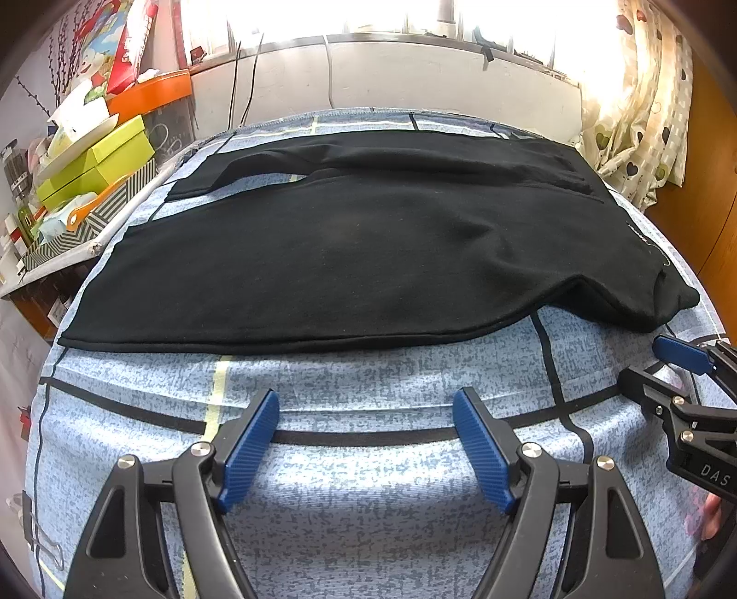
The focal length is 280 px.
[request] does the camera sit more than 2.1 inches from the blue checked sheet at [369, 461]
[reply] yes
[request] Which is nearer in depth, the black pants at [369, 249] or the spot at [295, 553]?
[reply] The spot at [295, 553] is closer to the camera.
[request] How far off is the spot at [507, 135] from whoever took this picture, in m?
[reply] Somewhere near 0.402 meters.
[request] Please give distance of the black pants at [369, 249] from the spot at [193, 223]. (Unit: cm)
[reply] ~16.2 centimeters
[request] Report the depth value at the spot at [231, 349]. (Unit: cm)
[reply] It's roughly 13.1 centimeters from the lens.
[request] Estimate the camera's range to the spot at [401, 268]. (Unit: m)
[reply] Roughly 0.163 meters from the viewpoint.
